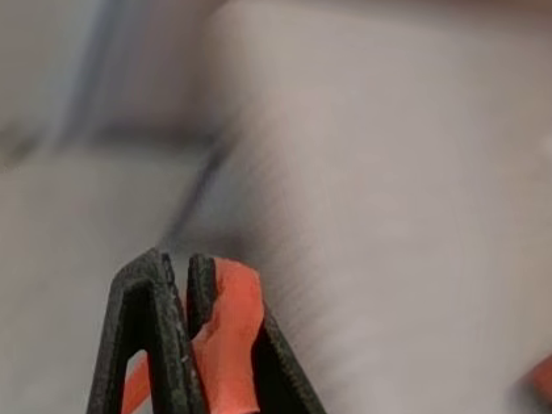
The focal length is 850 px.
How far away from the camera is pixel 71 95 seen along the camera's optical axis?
3.424 ft

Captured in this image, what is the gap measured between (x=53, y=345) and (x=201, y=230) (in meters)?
0.280

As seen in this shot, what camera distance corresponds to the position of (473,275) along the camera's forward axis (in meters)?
0.751

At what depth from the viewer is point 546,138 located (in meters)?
0.919

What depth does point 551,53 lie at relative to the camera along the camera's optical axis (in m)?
1.027

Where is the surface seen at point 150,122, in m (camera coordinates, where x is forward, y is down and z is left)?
(1.145, -0.112, 0.172)

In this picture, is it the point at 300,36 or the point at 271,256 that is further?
the point at 300,36

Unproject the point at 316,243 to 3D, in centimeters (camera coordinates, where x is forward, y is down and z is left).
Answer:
(70.0, 3.0, -2.8)

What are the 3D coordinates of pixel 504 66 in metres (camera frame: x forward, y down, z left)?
(0.973, -0.144, -0.230)

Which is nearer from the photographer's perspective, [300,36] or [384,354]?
[384,354]

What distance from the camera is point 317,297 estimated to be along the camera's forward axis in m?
0.671

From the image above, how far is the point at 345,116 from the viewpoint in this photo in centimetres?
81.4

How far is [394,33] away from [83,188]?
46.1 cm

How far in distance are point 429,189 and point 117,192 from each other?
0.512 metres

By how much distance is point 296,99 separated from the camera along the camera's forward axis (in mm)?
801

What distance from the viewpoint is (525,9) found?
109.7cm

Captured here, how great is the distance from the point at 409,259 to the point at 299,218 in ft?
0.320

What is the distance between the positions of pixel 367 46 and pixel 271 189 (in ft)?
0.762

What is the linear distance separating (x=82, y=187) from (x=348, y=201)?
51.8cm

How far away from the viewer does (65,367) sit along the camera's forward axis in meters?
0.964
